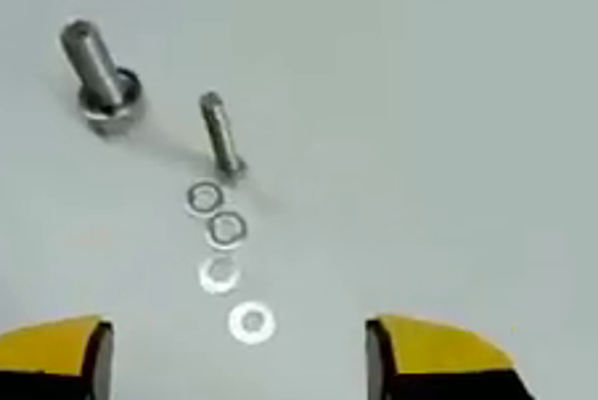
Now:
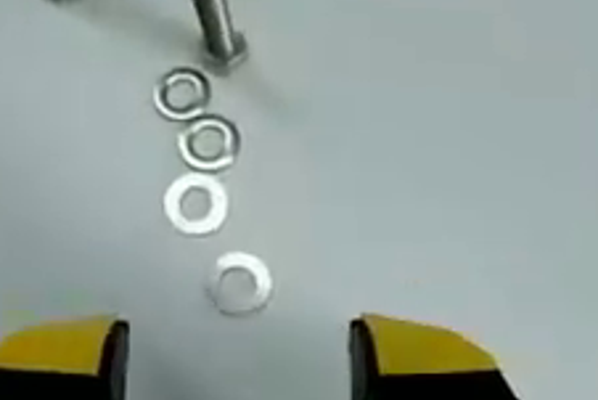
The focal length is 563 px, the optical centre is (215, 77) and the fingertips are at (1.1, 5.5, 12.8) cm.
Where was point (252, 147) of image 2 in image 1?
[259, 232]
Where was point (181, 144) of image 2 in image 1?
[205, 233]
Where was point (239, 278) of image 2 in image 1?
[251, 319]
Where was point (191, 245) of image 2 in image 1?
[215, 301]
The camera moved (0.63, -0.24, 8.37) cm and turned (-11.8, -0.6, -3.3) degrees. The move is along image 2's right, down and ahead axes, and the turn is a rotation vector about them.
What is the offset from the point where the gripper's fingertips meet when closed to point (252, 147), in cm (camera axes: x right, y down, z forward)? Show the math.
Match in image 1: (259, 232)
Lens distortion: too large to triangulate
Depth ≈ 17.5 cm
Right of the camera = (x - centre x) · depth / focal length = (252 - 215) · 17.5 / 563 = 1.2 cm
Down from the camera = (y - centre y) · depth / focal length = (147 - 77) · 17.5 / 563 = 2.2 cm
Offset = (right, down, depth) - fingertips = (1.2, 2.2, 17.5) - (1.1, 5.5, 12.8) = (0.1, -3.3, 4.7) cm
Between the fingers? no
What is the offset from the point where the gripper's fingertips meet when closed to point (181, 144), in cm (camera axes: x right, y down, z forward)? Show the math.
Match in image 1: (205, 233)
Lens distortion: too large to triangulate
Depth ≈ 17.8 cm
Right of the camera = (x - centre x) · depth / focal length = (181 - 215) · 17.8 / 563 = -1.1 cm
Down from the camera = (y - centre y) · depth / focal length = (144 - 77) · 17.8 / 563 = 2.1 cm
Offset = (right, down, depth) - fingertips = (-1.1, 2.1, 17.8) - (1.1, 5.5, 12.8) = (-2.2, -3.4, 5.0) cm
Between the fingers? no
